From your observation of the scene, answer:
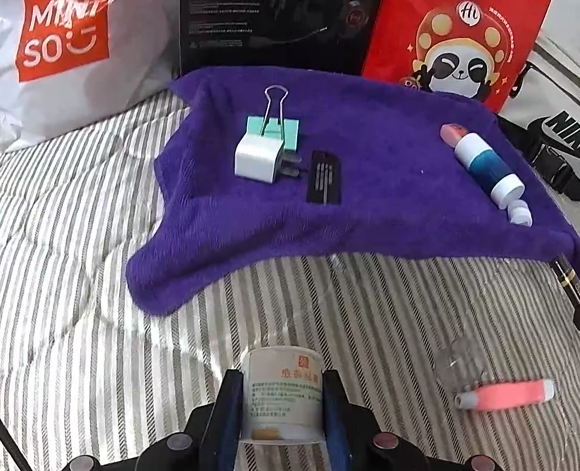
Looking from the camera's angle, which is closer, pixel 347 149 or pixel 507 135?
pixel 347 149

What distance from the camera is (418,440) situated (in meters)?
0.136

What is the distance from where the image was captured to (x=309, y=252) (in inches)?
7.81

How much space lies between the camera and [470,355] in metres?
0.172

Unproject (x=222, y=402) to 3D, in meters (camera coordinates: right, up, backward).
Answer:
(-0.020, -0.050, -0.087)

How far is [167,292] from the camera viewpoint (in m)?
0.166

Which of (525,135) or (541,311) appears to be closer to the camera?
(541,311)

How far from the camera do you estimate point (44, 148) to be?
10.02 inches

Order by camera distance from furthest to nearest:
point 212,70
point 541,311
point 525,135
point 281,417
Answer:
1. point 525,135
2. point 212,70
3. point 541,311
4. point 281,417

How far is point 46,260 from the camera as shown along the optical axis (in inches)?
7.01

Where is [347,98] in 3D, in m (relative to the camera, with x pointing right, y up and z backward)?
(0.060, 0.148, -0.323)

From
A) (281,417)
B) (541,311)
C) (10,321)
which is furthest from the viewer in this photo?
(541,311)

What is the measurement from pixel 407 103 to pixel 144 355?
350 mm

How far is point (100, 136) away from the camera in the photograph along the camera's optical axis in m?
0.269

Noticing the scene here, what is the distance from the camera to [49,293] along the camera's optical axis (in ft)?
0.534

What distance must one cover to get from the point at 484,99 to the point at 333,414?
0.475 m

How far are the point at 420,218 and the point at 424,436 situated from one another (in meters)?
0.126

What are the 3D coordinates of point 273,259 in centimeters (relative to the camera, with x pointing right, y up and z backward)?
(-1.0, -1.5, -19.8)

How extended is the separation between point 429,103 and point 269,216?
28.0 centimetres

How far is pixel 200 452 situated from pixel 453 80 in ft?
1.474

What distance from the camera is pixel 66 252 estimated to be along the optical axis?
7.27 inches

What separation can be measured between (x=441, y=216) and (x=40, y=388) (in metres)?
0.259

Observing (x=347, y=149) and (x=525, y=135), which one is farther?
(x=525, y=135)
